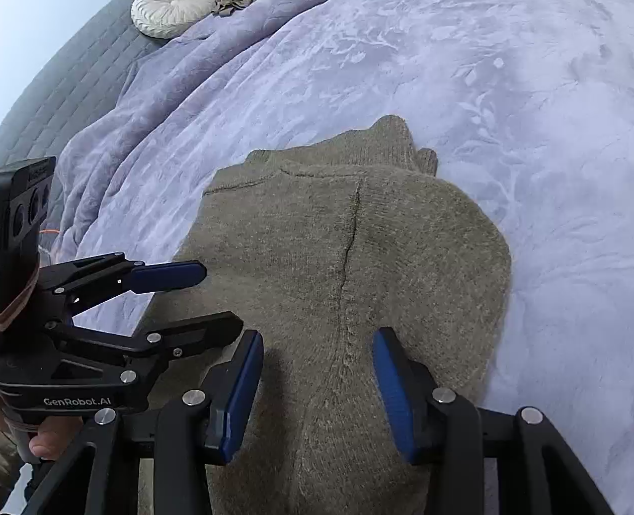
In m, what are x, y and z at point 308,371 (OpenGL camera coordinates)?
(-0.003, -0.045, -0.116)

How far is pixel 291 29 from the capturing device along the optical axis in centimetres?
42.4

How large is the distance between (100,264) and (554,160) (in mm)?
282

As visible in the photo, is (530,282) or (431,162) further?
(431,162)

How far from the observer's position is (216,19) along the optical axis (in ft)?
2.70

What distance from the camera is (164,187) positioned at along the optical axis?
0.37 m

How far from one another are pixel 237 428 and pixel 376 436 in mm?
49

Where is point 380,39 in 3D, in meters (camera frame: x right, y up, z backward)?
(0.065, 0.226, -0.259)

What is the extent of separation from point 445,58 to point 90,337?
0.981 feet

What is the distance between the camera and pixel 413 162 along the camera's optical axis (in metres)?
0.16

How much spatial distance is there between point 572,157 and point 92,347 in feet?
0.83

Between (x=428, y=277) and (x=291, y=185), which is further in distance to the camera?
(x=291, y=185)

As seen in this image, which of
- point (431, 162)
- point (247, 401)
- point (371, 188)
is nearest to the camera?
point (247, 401)

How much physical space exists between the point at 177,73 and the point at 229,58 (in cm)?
10.4

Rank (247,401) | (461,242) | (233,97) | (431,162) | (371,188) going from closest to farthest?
(247,401)
(461,242)
(371,188)
(431,162)
(233,97)

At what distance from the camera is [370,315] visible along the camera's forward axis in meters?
0.12

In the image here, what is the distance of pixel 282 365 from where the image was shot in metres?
0.12

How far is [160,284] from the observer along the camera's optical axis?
0.609 feet

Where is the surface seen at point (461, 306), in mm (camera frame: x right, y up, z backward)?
(49, -16, -96)

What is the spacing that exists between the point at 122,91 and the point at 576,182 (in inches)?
50.97

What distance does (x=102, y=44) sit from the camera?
79.1 centimetres

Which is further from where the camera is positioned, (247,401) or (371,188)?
(371,188)

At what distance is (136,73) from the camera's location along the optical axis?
89.3 cm
